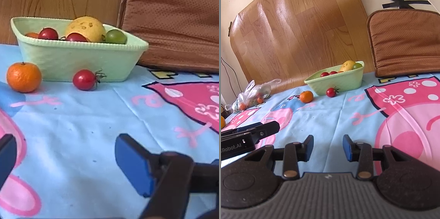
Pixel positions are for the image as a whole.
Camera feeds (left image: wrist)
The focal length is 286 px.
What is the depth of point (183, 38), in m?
0.588
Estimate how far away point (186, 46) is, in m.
0.580
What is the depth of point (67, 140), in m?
0.235
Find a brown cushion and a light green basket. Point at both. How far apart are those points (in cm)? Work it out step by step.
Brown cushion: pixel (189, 9), depth ≈ 56.6 cm
Light green basket: pixel (82, 65), depth ≈ 33.8 cm
Difference across the image ≈ 27.5 cm
Depth difference = 56.6 − 33.8 = 22.8 cm
Total distance = √(difference across the image² + depth difference²) = √(27.5² + 22.8²) = 35.7 cm
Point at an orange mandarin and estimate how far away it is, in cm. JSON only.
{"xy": [24, 76], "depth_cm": 29.5}
